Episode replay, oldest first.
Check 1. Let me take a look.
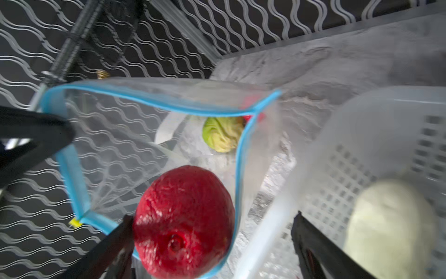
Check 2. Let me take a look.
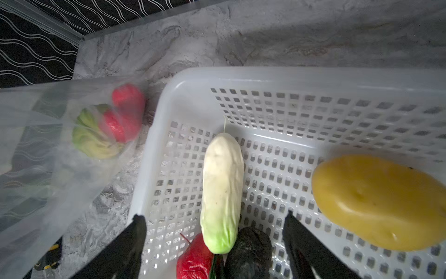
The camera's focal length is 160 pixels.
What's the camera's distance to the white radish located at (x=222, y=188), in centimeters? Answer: 17.8 cm
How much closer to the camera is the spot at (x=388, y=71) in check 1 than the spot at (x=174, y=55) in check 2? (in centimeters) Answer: 9.5 cm
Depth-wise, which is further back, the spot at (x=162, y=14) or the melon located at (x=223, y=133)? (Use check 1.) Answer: the spot at (x=162, y=14)
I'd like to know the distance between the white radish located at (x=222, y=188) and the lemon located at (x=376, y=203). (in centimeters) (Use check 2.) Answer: 13.0 cm
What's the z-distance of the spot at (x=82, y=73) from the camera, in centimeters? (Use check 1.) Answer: 46.7 cm
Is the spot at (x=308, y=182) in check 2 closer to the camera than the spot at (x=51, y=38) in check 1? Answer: yes
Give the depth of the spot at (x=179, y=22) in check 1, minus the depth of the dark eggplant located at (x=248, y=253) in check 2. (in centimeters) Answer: 40.5 cm
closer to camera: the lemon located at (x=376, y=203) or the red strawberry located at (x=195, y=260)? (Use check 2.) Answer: the lemon
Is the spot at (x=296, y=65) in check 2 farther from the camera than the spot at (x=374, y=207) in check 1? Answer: yes
